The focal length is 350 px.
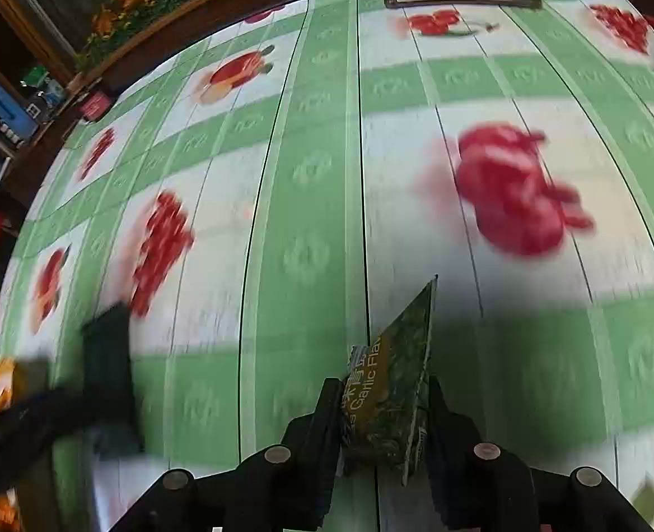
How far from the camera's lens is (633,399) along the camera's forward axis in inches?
3.41

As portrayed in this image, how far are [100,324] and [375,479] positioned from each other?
20.0cm

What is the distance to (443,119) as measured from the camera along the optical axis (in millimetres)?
180

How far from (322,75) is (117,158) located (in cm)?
23.7

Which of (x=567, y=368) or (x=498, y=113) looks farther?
(x=498, y=113)

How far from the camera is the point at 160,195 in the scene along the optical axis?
0.779 ft

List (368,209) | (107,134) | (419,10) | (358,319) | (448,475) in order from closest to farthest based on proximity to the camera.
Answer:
1. (448,475)
2. (358,319)
3. (368,209)
4. (419,10)
5. (107,134)

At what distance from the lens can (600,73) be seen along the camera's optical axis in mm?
164

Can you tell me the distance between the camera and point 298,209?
0.18m

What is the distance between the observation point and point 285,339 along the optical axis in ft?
0.49

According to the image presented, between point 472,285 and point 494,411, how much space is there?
52 mm

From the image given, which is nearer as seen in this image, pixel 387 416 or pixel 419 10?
pixel 387 416

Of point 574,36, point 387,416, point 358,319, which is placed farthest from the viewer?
point 574,36

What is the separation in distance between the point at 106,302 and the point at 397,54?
0.922ft

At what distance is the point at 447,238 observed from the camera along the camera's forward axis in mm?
145

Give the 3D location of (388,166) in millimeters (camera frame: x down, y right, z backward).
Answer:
(-53, 31, -175)

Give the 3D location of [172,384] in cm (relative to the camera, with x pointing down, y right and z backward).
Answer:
(5.9, -8.3, -16.1)

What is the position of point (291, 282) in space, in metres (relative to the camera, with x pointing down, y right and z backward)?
(0.007, -0.017, -0.161)

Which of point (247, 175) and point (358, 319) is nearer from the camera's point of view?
point (358, 319)

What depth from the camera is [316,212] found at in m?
0.17

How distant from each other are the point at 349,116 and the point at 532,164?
113 millimetres

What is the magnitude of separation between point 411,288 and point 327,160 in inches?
3.69

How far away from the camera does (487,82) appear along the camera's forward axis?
18.6 cm
